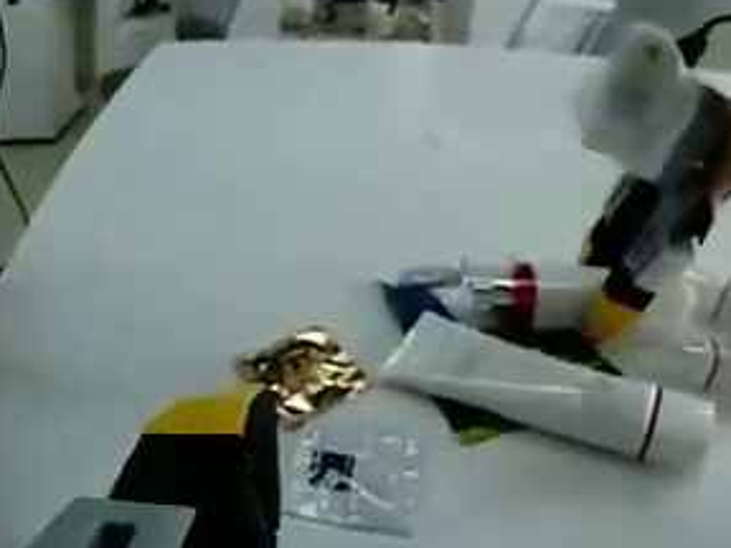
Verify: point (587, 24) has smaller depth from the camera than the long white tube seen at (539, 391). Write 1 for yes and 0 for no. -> 0
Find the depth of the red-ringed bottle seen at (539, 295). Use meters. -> 0.335 m.
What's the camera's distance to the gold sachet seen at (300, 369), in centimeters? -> 32.5 cm.
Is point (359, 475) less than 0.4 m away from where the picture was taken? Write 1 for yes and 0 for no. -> 1
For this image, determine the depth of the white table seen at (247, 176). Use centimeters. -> 53.0 cm.
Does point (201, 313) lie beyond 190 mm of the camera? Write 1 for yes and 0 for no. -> 1
